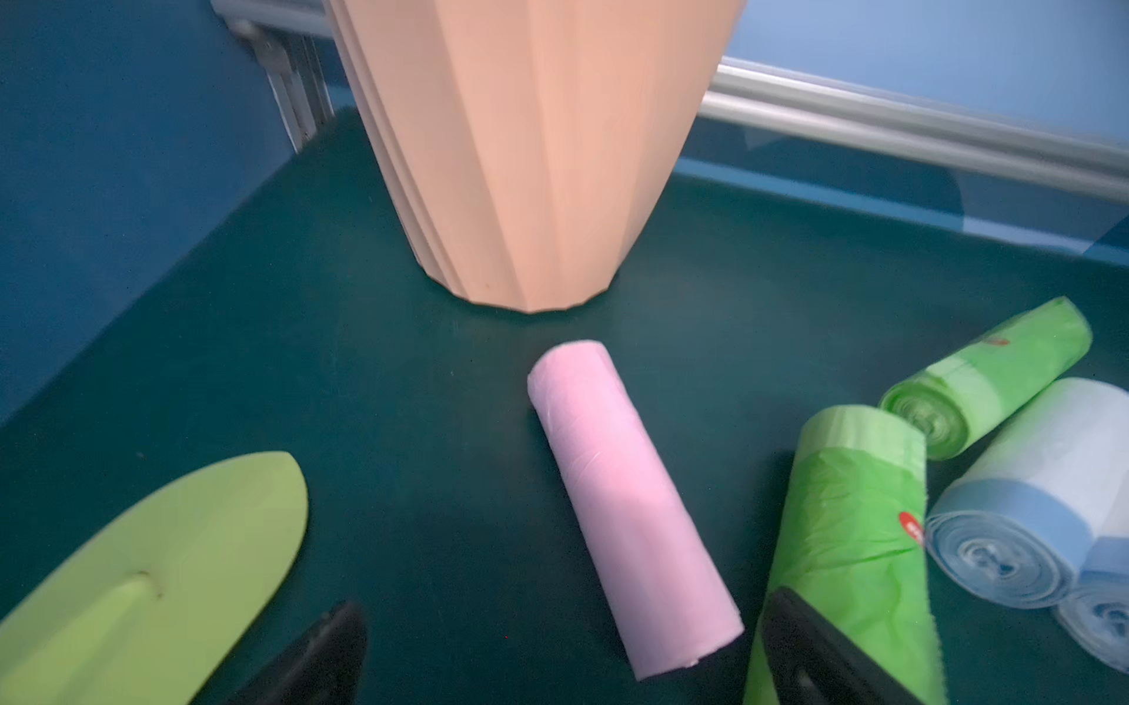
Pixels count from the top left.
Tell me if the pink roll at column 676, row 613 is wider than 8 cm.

No.

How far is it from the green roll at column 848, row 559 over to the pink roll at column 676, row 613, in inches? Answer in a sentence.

The estimated distance from the pink roll at column 676, row 613 to the green roll at column 848, row 559 is 2.7 in.

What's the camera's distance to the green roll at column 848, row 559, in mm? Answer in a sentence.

Looking through the camera, the green roll at column 848, row 559 is about 143 mm away.

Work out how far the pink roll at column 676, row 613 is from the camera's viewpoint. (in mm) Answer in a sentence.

The range from the camera to the pink roll at column 676, row 613 is 131 mm.

